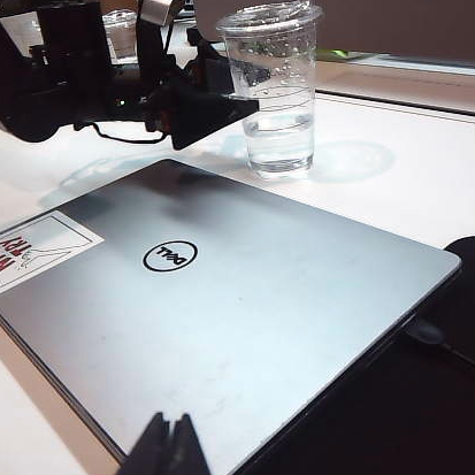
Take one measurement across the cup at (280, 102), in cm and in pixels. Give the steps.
True size ≈ 15.6 cm
Edges: (267, 5), (290, 175)
Apparent size = sqrt((290 - 267)^2 + (175 - 5)^2) = 172 px
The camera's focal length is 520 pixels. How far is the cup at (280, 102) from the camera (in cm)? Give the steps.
Distance from the camera = focal length * true size / apparent size = 520 * 15.6 / 172 = 47.2 cm
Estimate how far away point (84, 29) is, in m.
0.483
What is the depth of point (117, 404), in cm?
26.6
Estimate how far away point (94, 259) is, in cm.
39.2
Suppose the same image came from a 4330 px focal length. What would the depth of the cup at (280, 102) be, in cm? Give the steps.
Distance from the camera = focal length * true size / apparent size = 4330 * 15.6 / 172 = 392.7 cm
